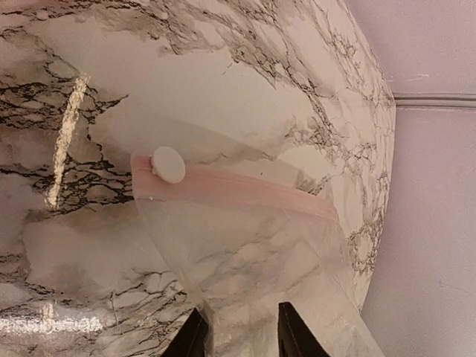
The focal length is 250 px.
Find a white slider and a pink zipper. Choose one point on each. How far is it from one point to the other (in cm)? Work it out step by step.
White slider: at (168, 164), depth: about 12.9 cm
Pink zipper: at (238, 190), depth: about 16.8 cm
Offset in the image plane: about 3.9 cm
Depth offset = 16.8 - 12.9 = 3.9 cm
Distance = sqrt(offset in the image plane^2 + depth offset^2) = sqrt(3.9^2 + 3.9^2) = 5.5 cm
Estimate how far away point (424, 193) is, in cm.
50.1
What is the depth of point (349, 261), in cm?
36.6
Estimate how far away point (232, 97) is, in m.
0.157
